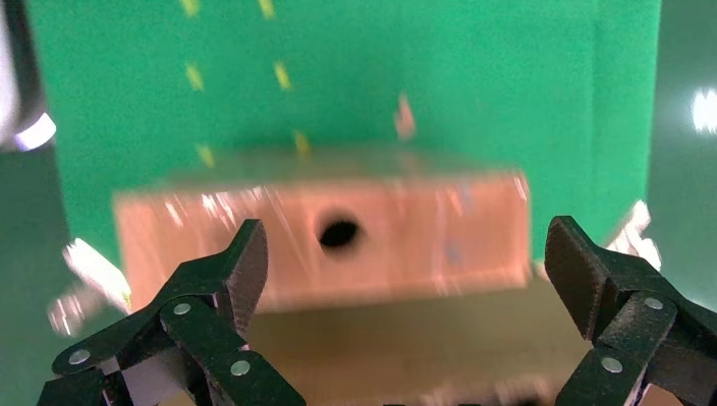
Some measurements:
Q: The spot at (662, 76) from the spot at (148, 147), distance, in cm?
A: 47.8 centimeters
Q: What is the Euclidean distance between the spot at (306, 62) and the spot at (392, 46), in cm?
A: 7.7 centimeters
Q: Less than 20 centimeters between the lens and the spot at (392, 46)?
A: No
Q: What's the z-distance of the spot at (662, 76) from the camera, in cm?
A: 40.6 centimeters
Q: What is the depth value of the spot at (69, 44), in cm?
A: 37.5 centimeters
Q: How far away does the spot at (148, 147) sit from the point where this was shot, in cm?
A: 39.6 centimeters
